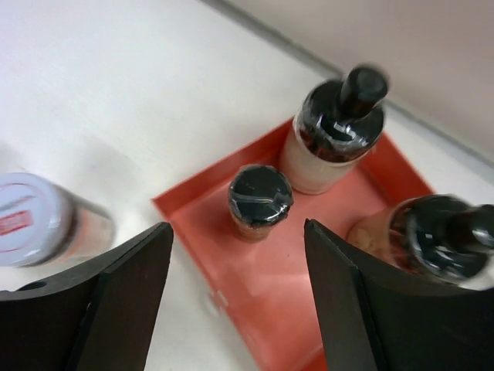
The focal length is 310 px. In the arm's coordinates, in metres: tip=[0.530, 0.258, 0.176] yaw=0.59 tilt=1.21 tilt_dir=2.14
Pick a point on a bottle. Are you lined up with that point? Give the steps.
Bottle: pixel (338, 123)
Where the gripper would land if lowered vertically: (233, 259)
Gap right in the image ≈ 0.066 m
Gap up in the image ≈ 0.074 m
Image right, in the arm's axes = (cos(yaw), sin(yaw)) = (cos(0.59), sin(0.59)) = (0.831, 0.556)
Image up, in the arm's axes = (-sin(yaw), cos(yaw)) = (-0.556, 0.831)
Move = gap right * image right + gap up * image up = 0.066 * (0.831, 0.556) + 0.074 * (-0.556, 0.831) = (0.014, 0.098) m
Target = tip + move = (0.530, 0.258) + (0.014, 0.098) = (0.544, 0.356) m
Length of the move = sqrt(0.014^2 + 0.098^2) = 0.099 m
Lined up (within 0.02 m)? 0.099 >= 0.02, so no
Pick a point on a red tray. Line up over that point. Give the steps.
Red tray: pixel (259, 282)
Where the gripper would land if lowered vertically: (233, 259)
Gap right in the image ≈ 0.023 m
Gap up in the image ≈ -0.021 m
Image right, in the arm's axes = (cos(yaw), sin(yaw)) = (cos(0.59), sin(0.59)) = (0.831, 0.556)
Image up, in the arm's axes = (-sin(yaw), cos(yaw)) = (-0.556, 0.831)
Move = gap right * image right + gap up * image up = 0.023 * (0.831, 0.556) + (-0.021) * (-0.556, 0.831) = (0.031, -0.005) m
Target = tip + move = (0.530, 0.258) + (0.031, -0.005) = (0.561, 0.253) m
Length of the move = sqrt(0.031^2 + (-0.005)^2) = 0.031 m
Lined up already (within 0.02 m)? 0.031 >= 0.02, so no
